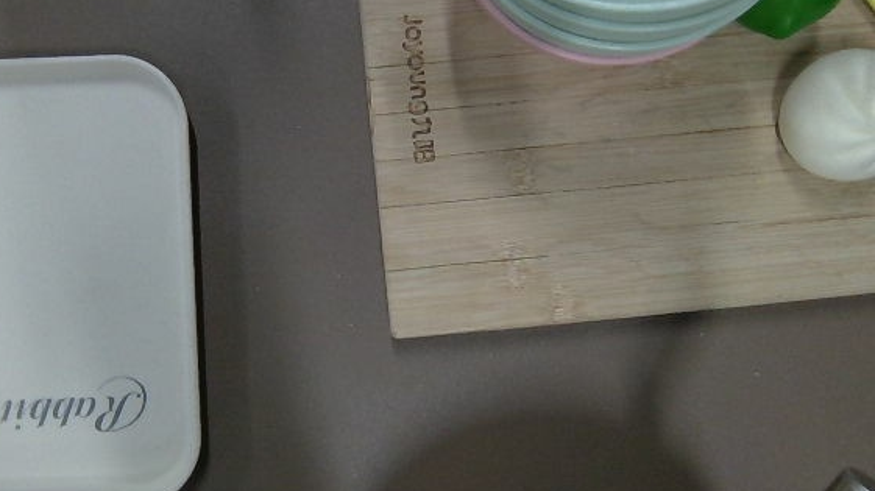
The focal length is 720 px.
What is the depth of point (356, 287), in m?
0.365
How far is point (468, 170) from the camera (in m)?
0.348
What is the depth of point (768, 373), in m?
0.366
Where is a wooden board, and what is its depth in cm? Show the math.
Position in the image: (579, 170)
Endpoints: (372, 118), (790, 81)
Apparent span = sqrt((790 - 372)^2 + (118 - 81)^2) = 420 px
Physical span: about 20.2 cm
Distance = focal length * physical span / apparent span = 720 * 20.2 / 420 = 34.6 cm
